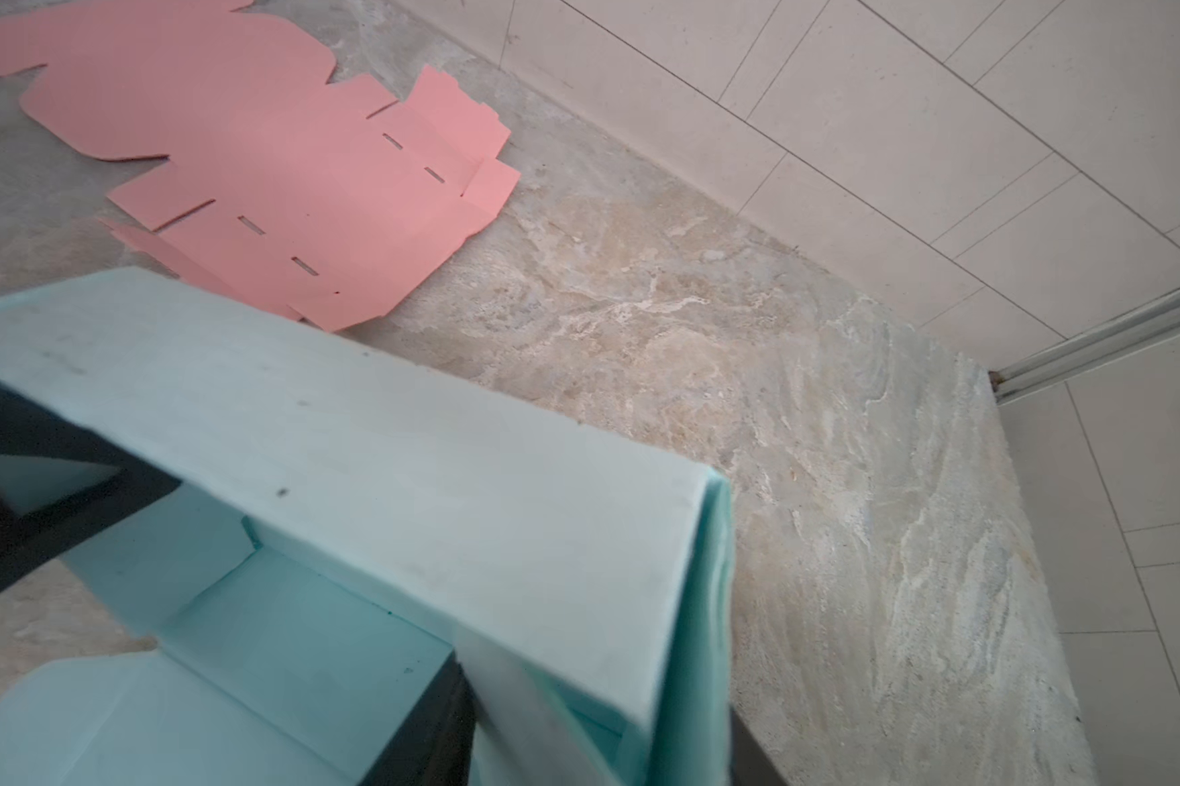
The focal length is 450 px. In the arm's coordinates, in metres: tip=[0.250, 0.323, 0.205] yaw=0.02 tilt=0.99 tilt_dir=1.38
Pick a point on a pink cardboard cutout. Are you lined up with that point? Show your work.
Pink cardboard cutout: pixel (320, 189)
Going straight down, the gripper lands at: (453, 674)
Offset right in the picture ≈ -0.135 m
Offset up in the picture ≈ 0.309 m
Picture right, in the arm's axes = (cos(yaw), sin(yaw)) = (cos(0.02), sin(0.02)) = (1.000, 0.020)
Picture up, in the arm's axes = (-sin(yaw), cos(yaw)) = (-0.020, 1.000)
Move = offset right × picture right + offset up × picture up = -0.135 × (1.000, 0.020) + 0.309 × (-0.020, 1.000) = (-0.141, 0.306) m
Goal = tip + move = (0.250, 0.323) + (-0.141, 0.306) = (0.109, 0.629) m
Length of the move = √((-0.141)² + 0.306²) = 0.337 m
Lined up (within 0.02 m)? 0.337 ≥ 0.02, so no
